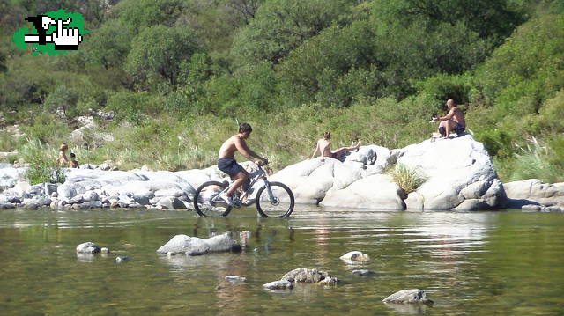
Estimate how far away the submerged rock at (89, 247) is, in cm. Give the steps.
Opposite edges: (75, 248), (100, 248)
Real size ≈ 34.8 cm
Apparent size = 100 - 75 = 25 px
Focal length ≈ 890 px
Depth = focal length × real size / apparent size = 890 × 34.8 / 25 = 1238.9 cm
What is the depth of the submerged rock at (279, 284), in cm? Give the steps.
Opposite edges: (262, 285), (292, 283)
Real size ≈ 31.6 cm
Apparent size = √((292 - 262)² + (285 - 283)²) = 30 px
Depth = focal length × real size / apparent size = 890 × 31.6 / 30 = 937.5 cm
